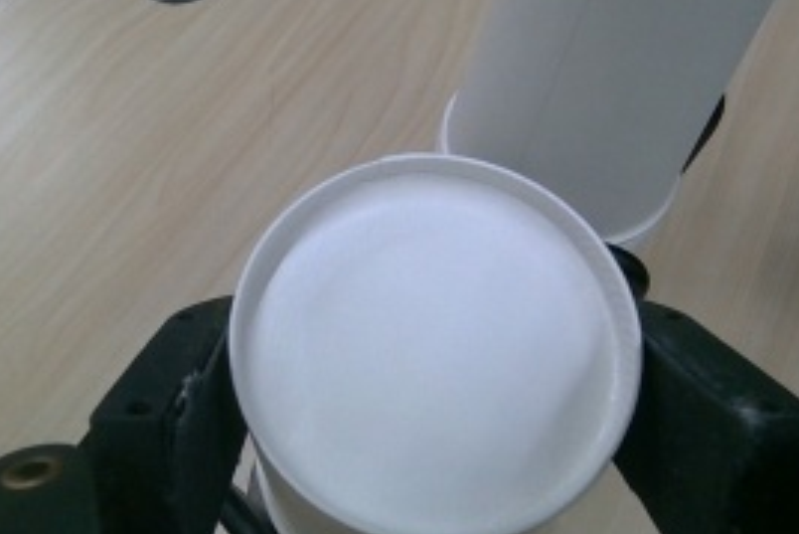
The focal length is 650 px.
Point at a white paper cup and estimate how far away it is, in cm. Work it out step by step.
Pixel: (436, 338)
Edge pixels: (286, 210), (551, 517)
Span in the image = √((551 − 286)² + (517 − 210)²) = 406 px
Physical span ≈ 5.1 cm
Depth = focal length × physical span / span in the image = 650 × 5.1 / 406 = 8.2 cm
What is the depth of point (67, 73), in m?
0.356
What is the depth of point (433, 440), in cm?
7.9
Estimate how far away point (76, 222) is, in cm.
31.7
